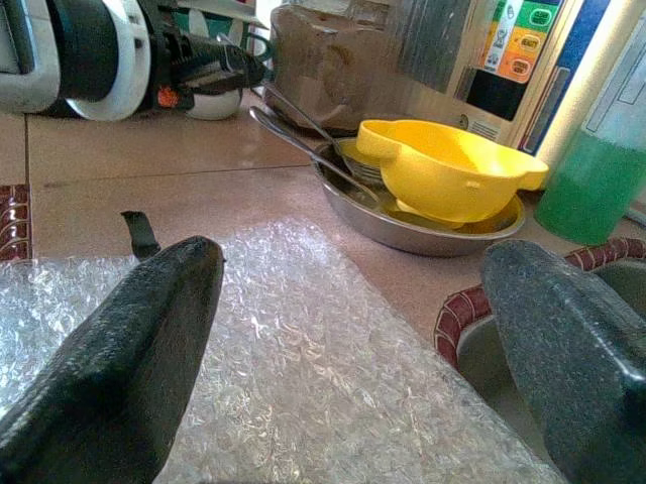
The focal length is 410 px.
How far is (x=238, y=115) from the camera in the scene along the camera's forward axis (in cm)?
45.0

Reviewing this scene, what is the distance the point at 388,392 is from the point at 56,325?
0.427 ft

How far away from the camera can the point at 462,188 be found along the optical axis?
0.862ft

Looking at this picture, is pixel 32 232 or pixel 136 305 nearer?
pixel 136 305

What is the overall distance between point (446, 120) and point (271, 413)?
35.7 cm

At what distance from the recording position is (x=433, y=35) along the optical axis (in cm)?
38.2

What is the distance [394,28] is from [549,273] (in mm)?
373

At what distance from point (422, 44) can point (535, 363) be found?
381 millimetres

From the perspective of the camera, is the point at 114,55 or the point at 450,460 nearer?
the point at 450,460

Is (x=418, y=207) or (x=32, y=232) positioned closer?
(x=32, y=232)

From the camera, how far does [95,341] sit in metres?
0.06

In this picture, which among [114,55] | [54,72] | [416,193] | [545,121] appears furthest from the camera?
[545,121]

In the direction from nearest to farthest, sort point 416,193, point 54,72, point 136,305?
point 136,305
point 54,72
point 416,193

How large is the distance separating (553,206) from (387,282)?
0.634 ft

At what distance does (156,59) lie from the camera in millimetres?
199

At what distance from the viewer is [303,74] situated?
1.304 feet

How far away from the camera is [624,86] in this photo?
28.4 cm

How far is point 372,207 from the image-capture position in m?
0.30

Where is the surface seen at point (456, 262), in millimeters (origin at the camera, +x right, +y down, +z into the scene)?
(92, 18, 275)

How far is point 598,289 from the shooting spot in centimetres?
7.0

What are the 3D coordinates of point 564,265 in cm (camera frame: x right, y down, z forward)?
(4.7, 0.6, 7.8)

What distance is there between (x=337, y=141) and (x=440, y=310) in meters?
0.17

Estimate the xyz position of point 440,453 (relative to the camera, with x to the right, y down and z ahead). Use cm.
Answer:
(4.0, 7.2, 13.4)
